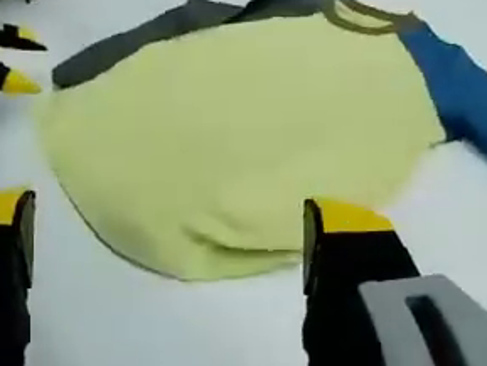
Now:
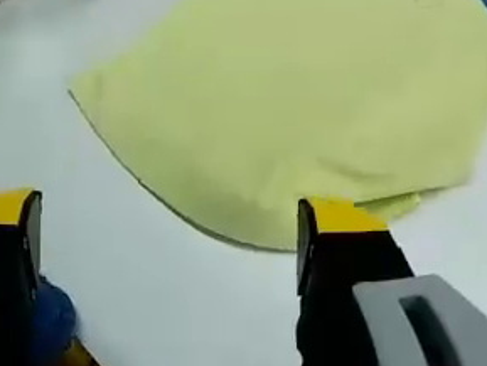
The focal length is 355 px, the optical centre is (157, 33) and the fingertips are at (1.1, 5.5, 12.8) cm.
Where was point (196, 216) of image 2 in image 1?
[108, 238]
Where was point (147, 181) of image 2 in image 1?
[75, 204]
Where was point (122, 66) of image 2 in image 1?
[81, 101]
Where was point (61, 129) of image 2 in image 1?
[17, 147]
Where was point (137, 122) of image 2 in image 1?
[78, 153]
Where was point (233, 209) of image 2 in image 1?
[138, 238]
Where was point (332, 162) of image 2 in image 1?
[221, 212]
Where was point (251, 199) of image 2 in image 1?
[154, 232]
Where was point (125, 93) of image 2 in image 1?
[75, 126]
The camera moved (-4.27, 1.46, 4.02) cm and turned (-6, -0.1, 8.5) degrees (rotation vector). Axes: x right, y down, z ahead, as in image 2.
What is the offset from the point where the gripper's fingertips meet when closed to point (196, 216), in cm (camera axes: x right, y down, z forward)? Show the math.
In image 1: (108, 238)
Lens distortion: too large to triangulate
Depth by eye ≈ 20.4 cm
Right of the camera ≈ 2.5 cm
Down from the camera ≈ 11.7 cm
From the fingertips = (right, down, depth) − fingertips = (2.5, 11.7, 20.4) − (1.1, 5.5, 12.8) = (1.4, 6.2, 7.6) cm
Would closing now pinch that exact spot? no
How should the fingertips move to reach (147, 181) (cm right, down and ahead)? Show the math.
In image 1: (75, 204)
Lens distortion: too large to triangulate
Depth by eye ≈ 24.2 cm
Right of the camera ≈ -0.7 cm
Down from the camera ≈ 10.8 cm
From the fingertips = (right, down, depth) − fingertips = (-0.7, 10.8, 24.2) − (1.1, 5.5, 12.8) = (-1.8, 5.3, 11.4) cm
Would closing now pinch that exact spot? no
